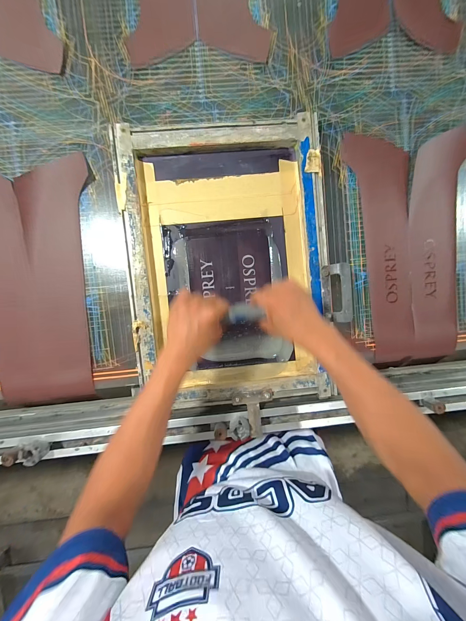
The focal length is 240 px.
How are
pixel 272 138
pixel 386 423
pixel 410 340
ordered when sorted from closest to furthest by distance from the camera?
pixel 386 423, pixel 272 138, pixel 410 340

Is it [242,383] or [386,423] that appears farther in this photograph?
[242,383]

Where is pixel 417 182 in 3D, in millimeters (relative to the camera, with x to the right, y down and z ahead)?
(377, -263, 501)

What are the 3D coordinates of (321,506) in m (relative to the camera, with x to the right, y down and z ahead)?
(0.100, 0.223, 0.278)

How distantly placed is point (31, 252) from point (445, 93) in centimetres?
89.9

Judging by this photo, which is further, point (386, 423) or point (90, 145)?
point (90, 145)

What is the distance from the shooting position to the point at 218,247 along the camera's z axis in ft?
1.644

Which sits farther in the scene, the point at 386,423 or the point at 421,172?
the point at 421,172

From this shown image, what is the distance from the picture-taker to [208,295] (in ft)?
1.660

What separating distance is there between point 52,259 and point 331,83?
665mm

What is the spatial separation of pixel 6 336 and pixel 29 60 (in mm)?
545

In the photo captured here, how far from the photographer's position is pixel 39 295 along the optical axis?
19.10 inches

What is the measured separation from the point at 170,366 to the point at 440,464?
0.345 metres

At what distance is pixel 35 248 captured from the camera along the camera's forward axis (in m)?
0.480

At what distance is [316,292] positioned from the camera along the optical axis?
0.491 m

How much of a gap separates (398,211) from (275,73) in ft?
1.241

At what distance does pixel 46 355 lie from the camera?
0.497m

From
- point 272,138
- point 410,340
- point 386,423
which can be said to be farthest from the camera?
point 410,340

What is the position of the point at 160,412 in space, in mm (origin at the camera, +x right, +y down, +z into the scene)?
(-99, 139, 335)

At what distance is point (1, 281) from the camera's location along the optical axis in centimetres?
47.7

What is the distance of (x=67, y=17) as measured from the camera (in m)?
0.480

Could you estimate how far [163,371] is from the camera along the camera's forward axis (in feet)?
1.133

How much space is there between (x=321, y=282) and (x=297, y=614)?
17.12 inches
